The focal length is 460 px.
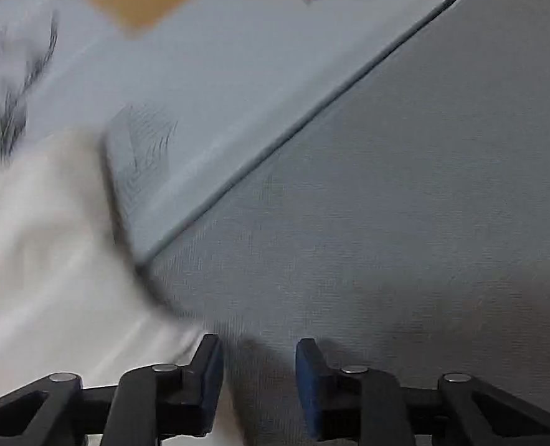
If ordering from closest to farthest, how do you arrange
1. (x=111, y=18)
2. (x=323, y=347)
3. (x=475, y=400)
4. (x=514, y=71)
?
(x=475, y=400)
(x=323, y=347)
(x=514, y=71)
(x=111, y=18)

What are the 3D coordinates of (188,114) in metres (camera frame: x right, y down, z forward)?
(-0.044, -0.056, 0.233)

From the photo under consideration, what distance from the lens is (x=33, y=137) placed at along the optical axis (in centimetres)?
25.2

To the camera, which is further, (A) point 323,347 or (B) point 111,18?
(B) point 111,18

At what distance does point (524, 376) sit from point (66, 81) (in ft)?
0.96

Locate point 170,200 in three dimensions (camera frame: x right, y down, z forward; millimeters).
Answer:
(-49, -11, 216)

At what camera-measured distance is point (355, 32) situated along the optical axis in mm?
234

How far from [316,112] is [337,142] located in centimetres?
2.0

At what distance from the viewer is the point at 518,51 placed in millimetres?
212

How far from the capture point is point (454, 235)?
7.28 inches

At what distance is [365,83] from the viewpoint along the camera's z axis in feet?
0.72

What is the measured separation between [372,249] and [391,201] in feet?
0.08

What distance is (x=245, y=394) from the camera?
0.581ft

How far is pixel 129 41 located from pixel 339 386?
247mm

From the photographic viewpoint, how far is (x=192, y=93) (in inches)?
9.39

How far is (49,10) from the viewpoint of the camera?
0.983 ft

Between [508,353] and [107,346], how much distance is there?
0.537ft

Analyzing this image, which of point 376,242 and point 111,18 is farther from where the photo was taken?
point 111,18

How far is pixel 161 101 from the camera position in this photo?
0.24 m

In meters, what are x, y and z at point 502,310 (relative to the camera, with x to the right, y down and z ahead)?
(0.091, 0.034, 0.169)

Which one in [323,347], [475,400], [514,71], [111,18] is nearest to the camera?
[475,400]

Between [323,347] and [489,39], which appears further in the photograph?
[489,39]

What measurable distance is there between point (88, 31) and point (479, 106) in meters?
0.25
